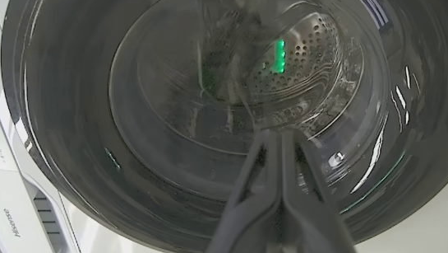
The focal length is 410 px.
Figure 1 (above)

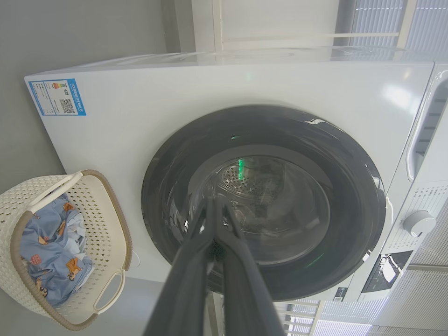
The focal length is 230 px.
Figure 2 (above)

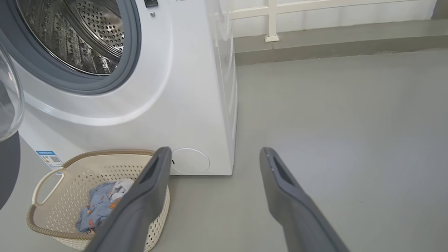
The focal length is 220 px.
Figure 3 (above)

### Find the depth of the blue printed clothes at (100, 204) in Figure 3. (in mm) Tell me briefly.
About 496 millimetres.

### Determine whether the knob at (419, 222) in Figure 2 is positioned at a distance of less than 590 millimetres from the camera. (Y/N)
Y

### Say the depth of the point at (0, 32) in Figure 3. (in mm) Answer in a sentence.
That's 375 millimetres.

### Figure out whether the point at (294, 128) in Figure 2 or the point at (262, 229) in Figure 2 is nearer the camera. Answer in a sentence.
The point at (294, 128) in Figure 2 is closer.

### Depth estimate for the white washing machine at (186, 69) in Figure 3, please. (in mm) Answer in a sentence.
I'd estimate 399 millimetres.

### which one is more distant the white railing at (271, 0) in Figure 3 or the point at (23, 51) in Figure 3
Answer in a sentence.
The white railing at (271, 0) in Figure 3 is the farther one.

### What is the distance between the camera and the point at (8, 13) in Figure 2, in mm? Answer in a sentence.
That's 351 millimetres.

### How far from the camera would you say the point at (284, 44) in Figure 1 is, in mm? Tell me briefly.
413 millimetres from the camera.

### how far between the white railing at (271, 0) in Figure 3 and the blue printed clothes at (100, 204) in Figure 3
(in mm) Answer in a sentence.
I'd say 1013 millimetres.

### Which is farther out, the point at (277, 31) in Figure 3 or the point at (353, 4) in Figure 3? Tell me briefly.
Looks like the point at (277, 31) in Figure 3.

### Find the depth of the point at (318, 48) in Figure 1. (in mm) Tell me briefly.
About 412 millimetres.

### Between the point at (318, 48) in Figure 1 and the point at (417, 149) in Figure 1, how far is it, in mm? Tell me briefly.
Close to 148 millimetres.

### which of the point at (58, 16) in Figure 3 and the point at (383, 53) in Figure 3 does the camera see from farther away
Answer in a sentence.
The point at (383, 53) in Figure 3 is deeper.

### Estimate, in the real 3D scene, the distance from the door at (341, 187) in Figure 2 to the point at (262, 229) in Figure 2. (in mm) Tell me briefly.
217 millimetres or so.

